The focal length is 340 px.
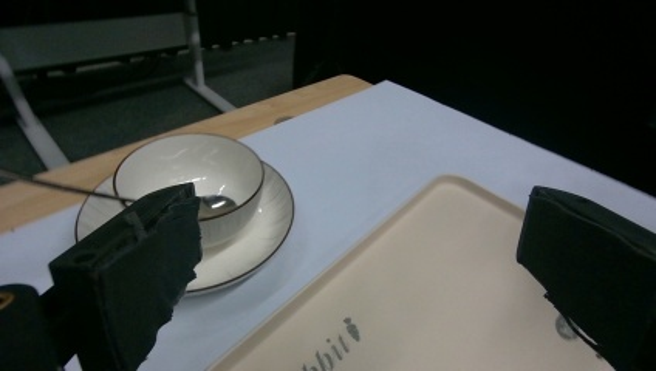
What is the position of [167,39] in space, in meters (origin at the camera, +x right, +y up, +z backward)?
(-0.779, 0.713, -1.622)

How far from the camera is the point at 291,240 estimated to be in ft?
1.066

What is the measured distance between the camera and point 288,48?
247.0 centimetres

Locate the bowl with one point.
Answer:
[189,176]

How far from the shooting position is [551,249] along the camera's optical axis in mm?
81

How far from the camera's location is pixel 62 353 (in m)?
0.056

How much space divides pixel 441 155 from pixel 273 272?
1.006ft

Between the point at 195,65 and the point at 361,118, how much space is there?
1.470 m

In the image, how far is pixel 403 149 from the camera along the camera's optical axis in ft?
1.575

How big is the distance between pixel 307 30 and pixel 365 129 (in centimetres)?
120.4

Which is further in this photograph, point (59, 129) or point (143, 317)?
point (59, 129)

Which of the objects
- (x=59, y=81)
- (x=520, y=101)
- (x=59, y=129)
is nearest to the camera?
(x=520, y=101)

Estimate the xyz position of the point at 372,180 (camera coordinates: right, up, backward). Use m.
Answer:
(0.054, 0.007, -0.415)

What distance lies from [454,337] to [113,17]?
1.768m

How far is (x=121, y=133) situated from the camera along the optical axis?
4.738 ft

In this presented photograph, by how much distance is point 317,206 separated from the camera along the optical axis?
14.42 inches

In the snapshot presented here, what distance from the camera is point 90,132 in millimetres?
1428

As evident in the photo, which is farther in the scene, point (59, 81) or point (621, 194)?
point (59, 81)
